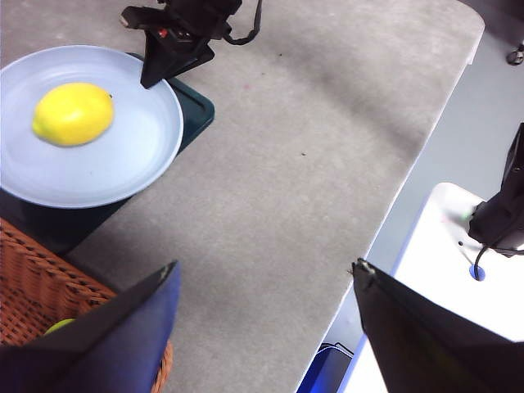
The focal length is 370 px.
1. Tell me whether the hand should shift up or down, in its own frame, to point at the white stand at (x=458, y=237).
Move down.
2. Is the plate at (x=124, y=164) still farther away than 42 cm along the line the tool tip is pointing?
No
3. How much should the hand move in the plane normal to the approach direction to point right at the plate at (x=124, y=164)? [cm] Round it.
Move the gripper 16 cm to the left and 4 cm down.
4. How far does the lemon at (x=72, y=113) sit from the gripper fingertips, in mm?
It's 347 mm.
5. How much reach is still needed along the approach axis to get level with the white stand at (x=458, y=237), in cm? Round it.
Approx. 29 cm.
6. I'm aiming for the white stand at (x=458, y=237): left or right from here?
I'm going with right.
